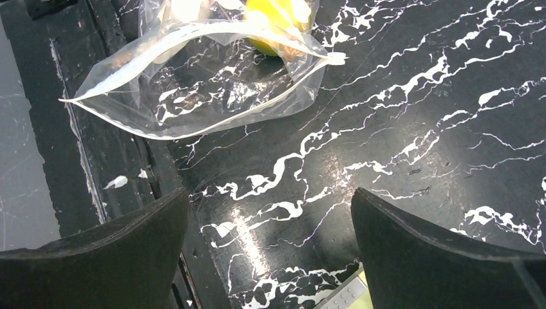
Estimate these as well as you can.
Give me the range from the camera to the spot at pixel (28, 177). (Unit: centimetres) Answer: approx. 34.0 centimetres
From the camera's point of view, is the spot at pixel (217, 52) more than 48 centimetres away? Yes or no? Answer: no
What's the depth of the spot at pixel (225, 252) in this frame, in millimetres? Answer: approx. 294 millimetres
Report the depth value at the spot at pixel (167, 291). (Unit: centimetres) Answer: approx. 11.7 centimetres
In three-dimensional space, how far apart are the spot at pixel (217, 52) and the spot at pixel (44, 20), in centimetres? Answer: approx. 26.9 centimetres
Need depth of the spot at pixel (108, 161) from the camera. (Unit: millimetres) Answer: approx. 336 millimetres
